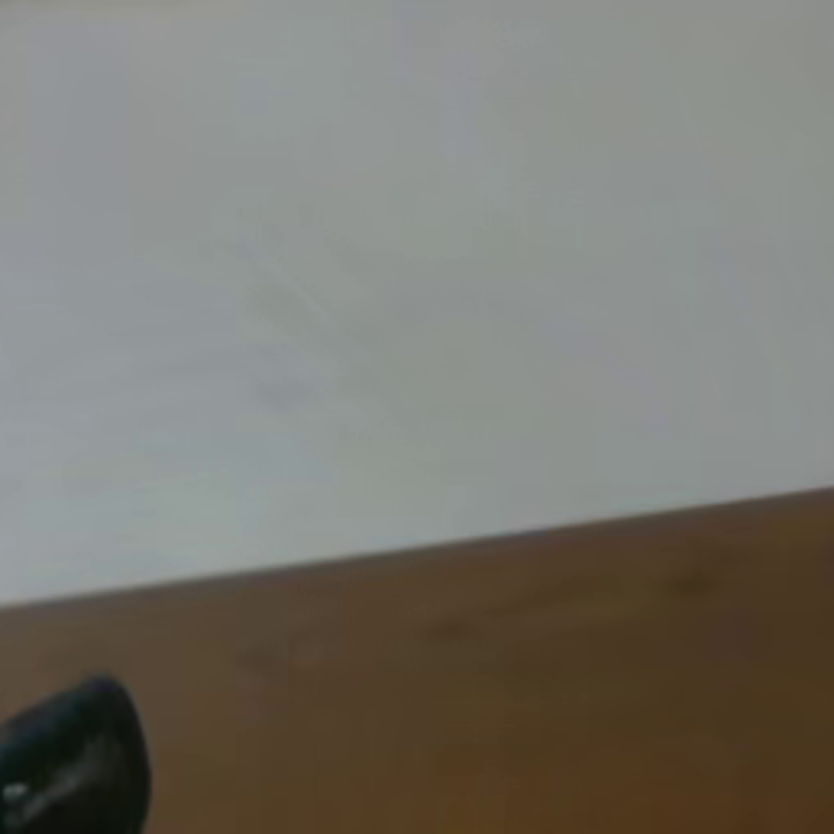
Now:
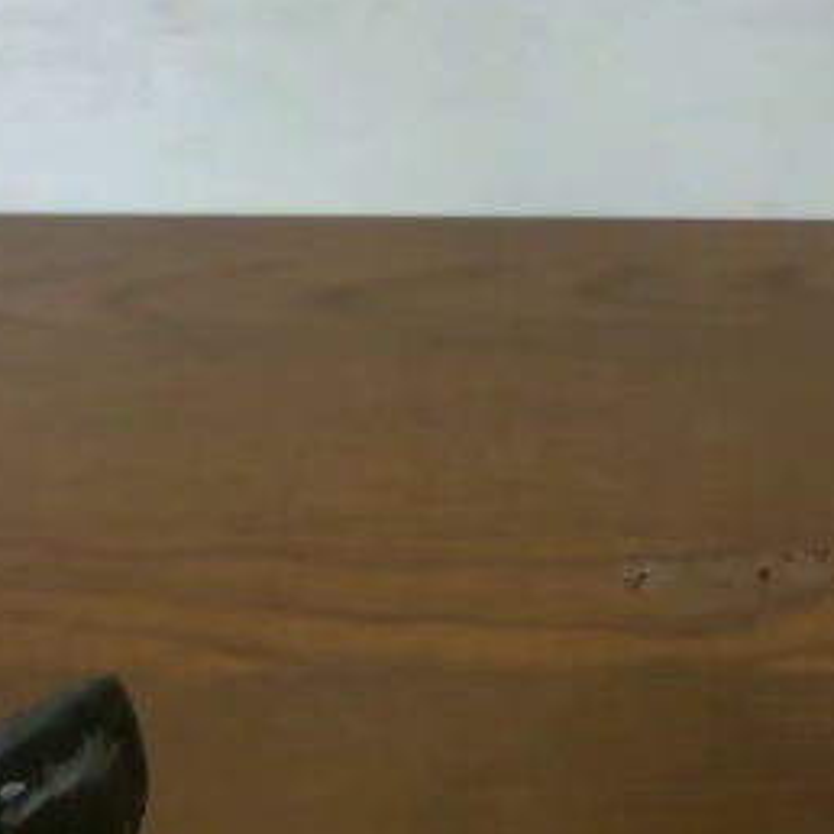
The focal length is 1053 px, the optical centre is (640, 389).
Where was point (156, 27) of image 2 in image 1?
[272, 406]
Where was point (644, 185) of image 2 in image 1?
[720, 472]
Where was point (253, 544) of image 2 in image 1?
out of view
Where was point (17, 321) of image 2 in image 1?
[170, 692]
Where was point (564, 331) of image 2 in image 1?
[664, 632]
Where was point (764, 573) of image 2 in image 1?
out of view
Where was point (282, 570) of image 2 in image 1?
out of view
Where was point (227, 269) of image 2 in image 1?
[351, 612]
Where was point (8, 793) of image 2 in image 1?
on the gripper
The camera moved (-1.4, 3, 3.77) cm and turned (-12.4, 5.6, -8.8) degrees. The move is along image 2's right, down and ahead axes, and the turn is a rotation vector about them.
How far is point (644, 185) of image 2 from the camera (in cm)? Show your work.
Match in image 1: (720, 472)
Lens distortion: small
Without the rotation = (720, 472) rotated by (12.4, -5.6, 8.8) degrees = (621, 247)
Shift in y = 247 - 185 = 62 px
Pixels from centre = 247 - 389 = -142 px
Depth = (focal length × move down - pixels from centre × move ahead) / shift = (1053 × 3 - (-142) × 3.77) / 62 = (3159 - (-535.34)) / 62 = 3694.34 / 62 = 59.6 cm
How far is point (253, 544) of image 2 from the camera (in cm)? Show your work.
Match in image 1: out of view, so can't triangulate
Estimated depth ≈ 36.5 cm
